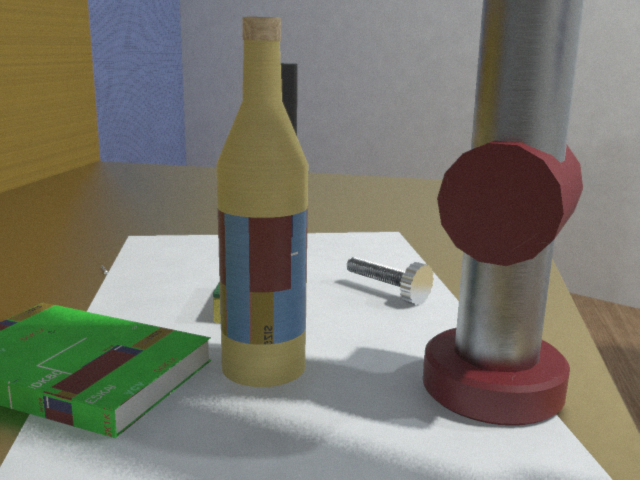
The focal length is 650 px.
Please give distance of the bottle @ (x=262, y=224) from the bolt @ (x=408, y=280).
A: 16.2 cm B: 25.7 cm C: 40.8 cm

B

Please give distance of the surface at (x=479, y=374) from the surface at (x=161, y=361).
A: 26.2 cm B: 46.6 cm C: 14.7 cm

A

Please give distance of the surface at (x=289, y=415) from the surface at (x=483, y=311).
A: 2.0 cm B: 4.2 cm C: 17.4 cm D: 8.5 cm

C

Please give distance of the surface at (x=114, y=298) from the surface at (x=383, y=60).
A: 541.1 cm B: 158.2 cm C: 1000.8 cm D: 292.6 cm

D

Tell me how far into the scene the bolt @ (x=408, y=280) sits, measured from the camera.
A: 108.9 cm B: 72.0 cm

B

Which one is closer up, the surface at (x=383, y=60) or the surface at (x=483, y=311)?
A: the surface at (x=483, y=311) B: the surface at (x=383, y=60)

A

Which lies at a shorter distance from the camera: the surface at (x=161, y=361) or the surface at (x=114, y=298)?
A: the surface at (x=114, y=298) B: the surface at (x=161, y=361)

B

